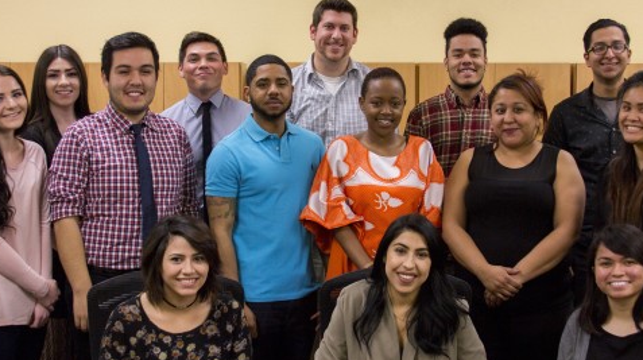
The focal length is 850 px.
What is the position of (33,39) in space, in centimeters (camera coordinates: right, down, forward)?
(-173, -84, 518)

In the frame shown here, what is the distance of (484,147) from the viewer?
3.03 m

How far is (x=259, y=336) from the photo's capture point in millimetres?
2974

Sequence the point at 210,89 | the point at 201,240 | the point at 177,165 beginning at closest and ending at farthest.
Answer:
the point at 201,240 < the point at 177,165 < the point at 210,89

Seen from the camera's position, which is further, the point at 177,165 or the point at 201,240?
the point at 177,165

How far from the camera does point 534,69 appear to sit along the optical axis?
14.6ft

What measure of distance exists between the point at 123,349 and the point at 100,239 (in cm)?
55

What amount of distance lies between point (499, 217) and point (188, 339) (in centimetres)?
112

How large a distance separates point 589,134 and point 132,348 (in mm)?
1999

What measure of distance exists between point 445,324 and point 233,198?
0.90m

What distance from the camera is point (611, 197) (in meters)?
2.86

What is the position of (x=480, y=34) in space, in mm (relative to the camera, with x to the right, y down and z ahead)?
(649, -593, 3479)

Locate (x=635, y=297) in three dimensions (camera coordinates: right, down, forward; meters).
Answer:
(0.92, 0.34, 2.48)

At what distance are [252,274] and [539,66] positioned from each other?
2222 millimetres

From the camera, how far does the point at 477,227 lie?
295cm

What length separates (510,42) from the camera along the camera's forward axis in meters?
5.03

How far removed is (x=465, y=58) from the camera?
341cm

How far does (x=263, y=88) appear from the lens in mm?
3054

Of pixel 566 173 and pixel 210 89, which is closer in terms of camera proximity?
pixel 566 173

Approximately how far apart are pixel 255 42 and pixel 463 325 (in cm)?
295

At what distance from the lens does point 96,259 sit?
2895mm

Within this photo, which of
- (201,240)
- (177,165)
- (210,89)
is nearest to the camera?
(201,240)

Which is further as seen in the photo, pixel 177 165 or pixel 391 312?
pixel 177 165
